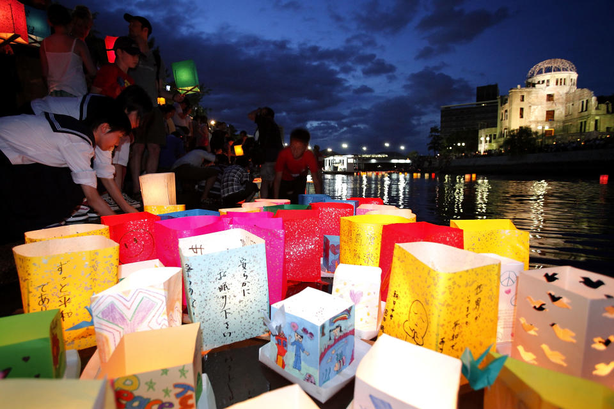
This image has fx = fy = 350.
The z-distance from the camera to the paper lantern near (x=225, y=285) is 30.4 inches.
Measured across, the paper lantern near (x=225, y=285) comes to 6.9 inches.
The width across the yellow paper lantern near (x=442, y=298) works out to 7.8 inches.
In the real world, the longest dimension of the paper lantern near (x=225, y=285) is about 9.7 inches.
